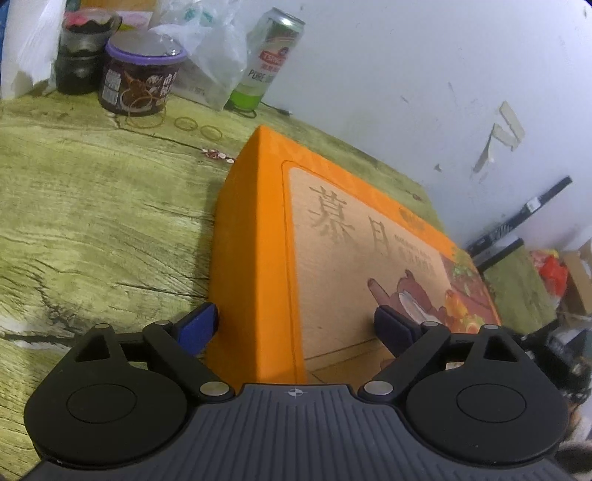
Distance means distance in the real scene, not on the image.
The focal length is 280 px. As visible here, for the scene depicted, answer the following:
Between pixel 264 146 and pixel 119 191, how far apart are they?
13.1 centimetres

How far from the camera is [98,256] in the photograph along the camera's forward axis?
0.528ft

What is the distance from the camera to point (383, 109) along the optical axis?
1.519 feet

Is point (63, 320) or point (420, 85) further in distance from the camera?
point (420, 85)

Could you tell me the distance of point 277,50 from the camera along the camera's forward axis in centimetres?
30.6

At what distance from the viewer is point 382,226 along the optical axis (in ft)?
0.66

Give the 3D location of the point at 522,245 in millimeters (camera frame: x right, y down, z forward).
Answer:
(773, 8, 718)

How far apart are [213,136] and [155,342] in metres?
0.28

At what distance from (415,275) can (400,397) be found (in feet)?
0.48

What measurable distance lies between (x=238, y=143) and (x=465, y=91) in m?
0.47

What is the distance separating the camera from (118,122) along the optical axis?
237mm

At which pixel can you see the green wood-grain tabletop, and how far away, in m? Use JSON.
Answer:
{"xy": [92, 222], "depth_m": 0.170}

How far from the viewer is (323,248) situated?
0.517 feet

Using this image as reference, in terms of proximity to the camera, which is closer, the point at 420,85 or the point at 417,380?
the point at 417,380

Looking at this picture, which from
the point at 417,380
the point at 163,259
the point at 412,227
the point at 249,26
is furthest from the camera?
the point at 249,26

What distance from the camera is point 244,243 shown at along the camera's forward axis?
14.9 centimetres

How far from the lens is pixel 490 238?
2.830ft

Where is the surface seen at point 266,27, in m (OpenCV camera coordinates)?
(-0.039, -0.279, 0.279)
